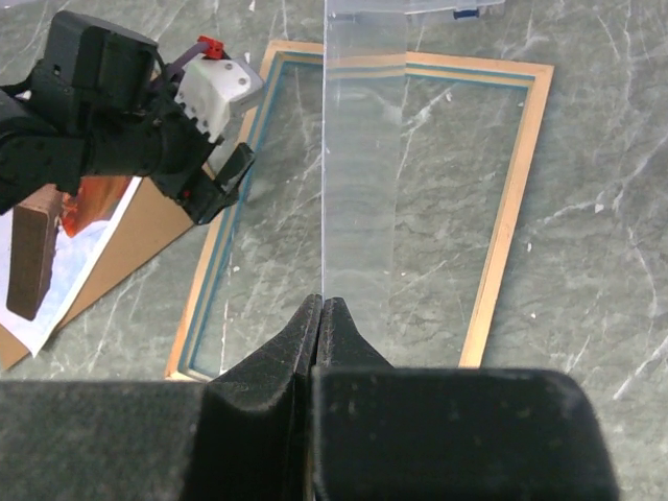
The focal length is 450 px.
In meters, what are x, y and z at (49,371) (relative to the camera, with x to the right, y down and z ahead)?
(-0.391, 0.166, 0.626)

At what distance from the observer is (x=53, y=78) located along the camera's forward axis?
327 millimetres

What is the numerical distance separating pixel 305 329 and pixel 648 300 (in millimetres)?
423

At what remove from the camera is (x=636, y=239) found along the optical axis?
1.376 feet

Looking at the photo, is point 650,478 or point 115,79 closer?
point 115,79

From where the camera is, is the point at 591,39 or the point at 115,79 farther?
the point at 591,39

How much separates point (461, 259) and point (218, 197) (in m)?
0.257

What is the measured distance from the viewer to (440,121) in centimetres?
50.0

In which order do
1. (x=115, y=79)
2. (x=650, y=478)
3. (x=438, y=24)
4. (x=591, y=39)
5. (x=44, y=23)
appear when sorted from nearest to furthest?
(x=115, y=79)
(x=650, y=478)
(x=591, y=39)
(x=438, y=24)
(x=44, y=23)

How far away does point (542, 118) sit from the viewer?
46.5 centimetres

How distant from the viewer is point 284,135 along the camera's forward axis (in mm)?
561

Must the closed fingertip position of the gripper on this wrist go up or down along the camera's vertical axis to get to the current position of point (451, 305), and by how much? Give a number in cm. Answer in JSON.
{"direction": "down", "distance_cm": 3.8}

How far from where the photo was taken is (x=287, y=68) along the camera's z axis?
0.576 m

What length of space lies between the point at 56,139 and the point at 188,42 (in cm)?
38.4

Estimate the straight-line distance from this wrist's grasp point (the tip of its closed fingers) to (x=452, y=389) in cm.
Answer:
11.7

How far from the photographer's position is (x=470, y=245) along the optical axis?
0.467 metres

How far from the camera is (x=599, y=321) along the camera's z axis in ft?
1.372

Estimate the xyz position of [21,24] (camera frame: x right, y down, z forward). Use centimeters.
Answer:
(-52.3, -37.8, 75.9)

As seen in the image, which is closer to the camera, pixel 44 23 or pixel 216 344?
pixel 216 344

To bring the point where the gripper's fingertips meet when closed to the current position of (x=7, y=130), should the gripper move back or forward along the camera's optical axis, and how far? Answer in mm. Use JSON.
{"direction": "forward", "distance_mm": 147}

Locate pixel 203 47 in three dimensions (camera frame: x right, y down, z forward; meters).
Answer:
(-0.118, -0.182, 0.406)

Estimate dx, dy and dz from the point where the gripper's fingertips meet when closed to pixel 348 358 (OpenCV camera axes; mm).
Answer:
(5, 3, -59)

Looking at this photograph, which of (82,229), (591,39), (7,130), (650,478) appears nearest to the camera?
(7,130)

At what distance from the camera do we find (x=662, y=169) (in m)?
0.422

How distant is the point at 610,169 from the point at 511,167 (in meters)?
0.092

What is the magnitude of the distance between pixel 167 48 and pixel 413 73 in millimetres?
363

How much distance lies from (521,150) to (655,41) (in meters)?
0.171
